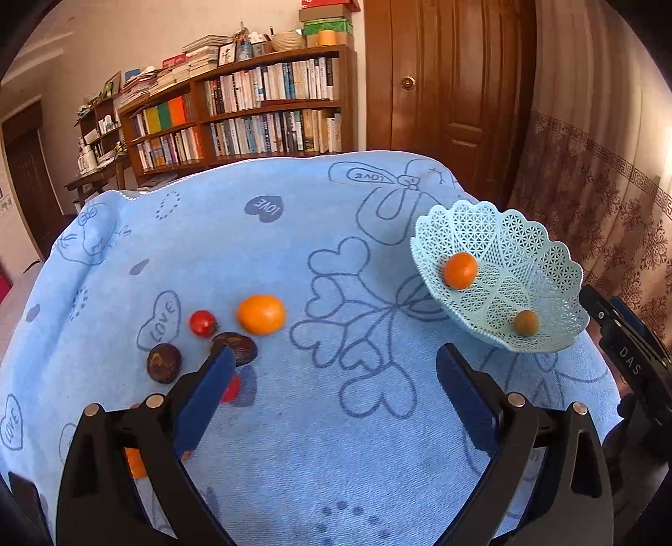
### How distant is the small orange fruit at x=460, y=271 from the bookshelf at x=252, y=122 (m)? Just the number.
1.274

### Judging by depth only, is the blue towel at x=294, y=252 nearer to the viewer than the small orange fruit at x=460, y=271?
Nope

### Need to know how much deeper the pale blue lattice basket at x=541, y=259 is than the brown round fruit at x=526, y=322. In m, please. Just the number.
0.047

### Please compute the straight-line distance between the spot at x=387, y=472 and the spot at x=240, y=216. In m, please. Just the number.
0.366

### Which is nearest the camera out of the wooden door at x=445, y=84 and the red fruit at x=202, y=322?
red fruit

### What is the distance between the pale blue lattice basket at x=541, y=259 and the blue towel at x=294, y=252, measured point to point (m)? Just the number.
0.313

